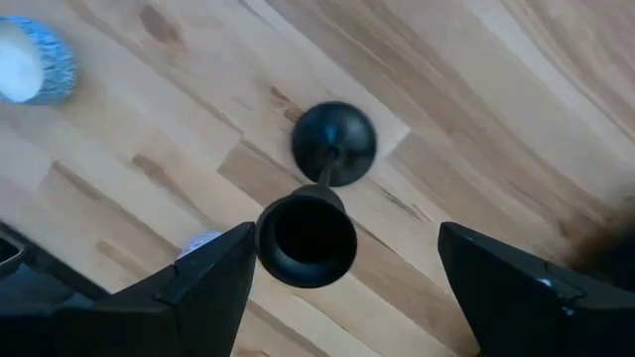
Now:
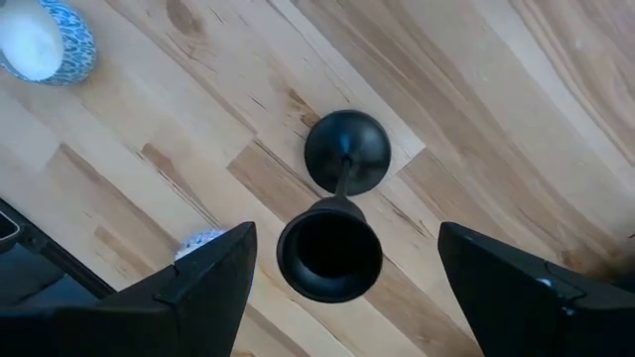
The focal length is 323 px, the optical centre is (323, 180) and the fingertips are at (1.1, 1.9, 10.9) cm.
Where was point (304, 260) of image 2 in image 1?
[282, 247]
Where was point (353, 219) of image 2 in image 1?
[324, 203]
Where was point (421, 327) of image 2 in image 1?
[426, 310]
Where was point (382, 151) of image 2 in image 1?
[368, 138]
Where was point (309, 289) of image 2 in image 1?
[289, 275]
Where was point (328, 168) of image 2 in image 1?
[318, 160]
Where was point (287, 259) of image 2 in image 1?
[265, 247]
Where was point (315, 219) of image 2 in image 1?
[289, 206]
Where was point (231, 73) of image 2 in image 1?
[212, 77]
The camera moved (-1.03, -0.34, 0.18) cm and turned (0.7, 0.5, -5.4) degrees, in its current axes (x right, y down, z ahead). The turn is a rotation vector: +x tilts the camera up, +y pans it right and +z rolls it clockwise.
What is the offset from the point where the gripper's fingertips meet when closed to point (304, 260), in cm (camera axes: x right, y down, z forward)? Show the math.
Match in image 1: (282, 247)
Lens distortion: small
With the camera's turn undone = (282, 247) rotated by (-0.7, -0.5, 5.4) degrees = (273, 247)
Disparity in x = 273 - 304 = -31 px
Pixels from centre = 273 - 323 = -50 px
Depth = (focal length * move right - pixels from centre * move ahead) / disparity = (323 * (-1.03) - (-50) * 0.18) / (-31) = (-332.69 - (-9)) / (-31) = -323.69 / (-31) = 10.4 cm
Right of the camera = (x - centre x) * depth / focal length = (304 - 323) * 10.4 / 323 = -0.6 cm
Down from the camera = (y - centre y) * depth / focal length = (260 - 180) * 10.4 / 323 = 2.6 cm
Offset = (right, down, depth) - fingertips = (-0.6, 2.6, 10.4) - (1.1, 1.9, 10.9) = (-1.7, 0.7, -0.5) cm
Between the fingers? yes
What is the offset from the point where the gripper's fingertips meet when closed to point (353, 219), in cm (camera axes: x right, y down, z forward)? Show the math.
Match in image 1: (324, 203)
Lens distortion: small
With the camera's turn undone = (324, 203) rotated by (-0.7, -0.5, 5.4) degrees = (319, 207)
Disparity in x = 319 - 353 = -34 px
Pixels from centre = 319 - 323 = -4 px
Depth = (focal length * move right - pixels from centre * move ahead) / disparity = (323 * (-1.03) - (-4) * 0.18) / (-34) = (-332.69 - (-0.72)) / (-34) = -331.97 / (-34) = 9.8 cm
Right of the camera = (x - centre x) * depth / focal length = (353 - 323) * 9.8 / 323 = 0.9 cm
Down from the camera = (y - centre y) * depth / focal length = (219 - 180) * 9.8 / 323 = 1.2 cm
Offset = (right, down, depth) - fingertips = (0.9, 1.2, 9.8) - (1.1, 1.9, 10.9) = (-0.2, -0.7, -1.1) cm
Between the fingers? maybe
